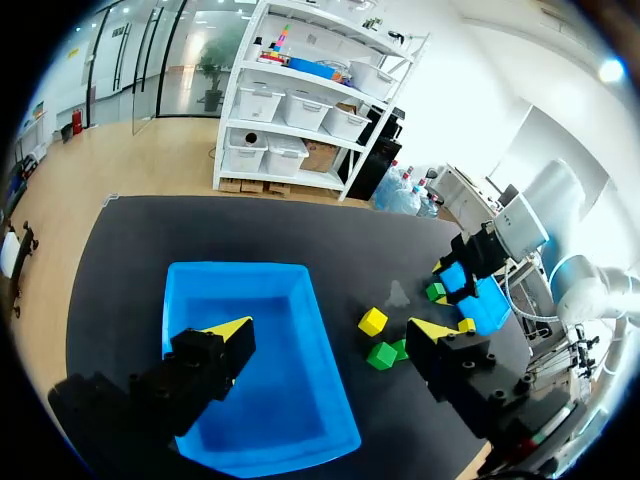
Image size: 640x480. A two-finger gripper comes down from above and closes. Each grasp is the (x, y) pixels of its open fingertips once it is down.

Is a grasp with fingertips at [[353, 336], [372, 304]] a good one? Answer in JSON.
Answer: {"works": true}

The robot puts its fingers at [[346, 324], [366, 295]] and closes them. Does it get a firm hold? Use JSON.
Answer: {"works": false, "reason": "misses"}

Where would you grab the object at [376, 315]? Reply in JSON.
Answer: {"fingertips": [[356, 314], [382, 333]]}

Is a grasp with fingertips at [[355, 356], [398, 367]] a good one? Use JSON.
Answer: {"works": true}

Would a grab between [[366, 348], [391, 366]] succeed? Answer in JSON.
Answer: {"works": true}

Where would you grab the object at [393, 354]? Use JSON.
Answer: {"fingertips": [[368, 374], [389, 343]]}

